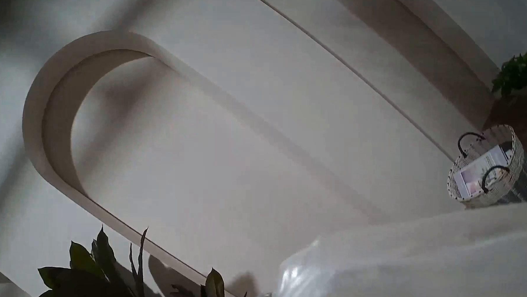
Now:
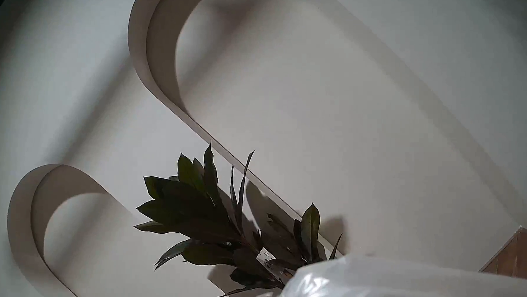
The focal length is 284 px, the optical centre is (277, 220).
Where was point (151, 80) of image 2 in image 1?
[48, 168]
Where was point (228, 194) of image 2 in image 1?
[131, 271]
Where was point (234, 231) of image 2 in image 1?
out of view
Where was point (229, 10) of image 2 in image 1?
[119, 95]
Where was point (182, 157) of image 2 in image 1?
[74, 244]
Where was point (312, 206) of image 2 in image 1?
[213, 271]
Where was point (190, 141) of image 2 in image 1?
[87, 225]
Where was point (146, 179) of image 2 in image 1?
[40, 270]
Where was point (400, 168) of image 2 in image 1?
[294, 222]
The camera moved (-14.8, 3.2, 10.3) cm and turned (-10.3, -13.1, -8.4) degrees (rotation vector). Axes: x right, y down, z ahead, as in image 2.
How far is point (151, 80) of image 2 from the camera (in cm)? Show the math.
In image 1: (48, 168)
Lens distortion: too large to triangulate
Estimated depth ≈ 127.7 cm
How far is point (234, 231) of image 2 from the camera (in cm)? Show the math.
In image 1: out of view, so can't triangulate
Estimated depth ≈ 111.8 cm
